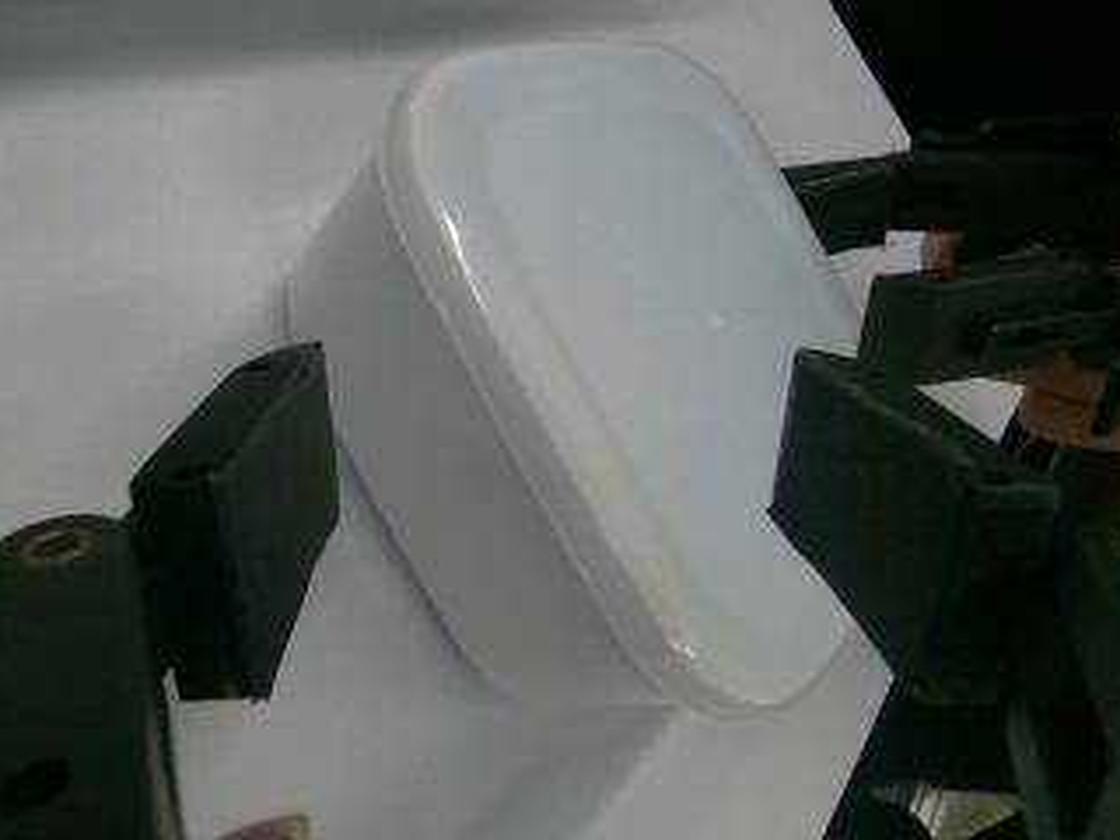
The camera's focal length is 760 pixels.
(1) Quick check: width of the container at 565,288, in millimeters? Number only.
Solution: 118
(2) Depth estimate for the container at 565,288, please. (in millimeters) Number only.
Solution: 123
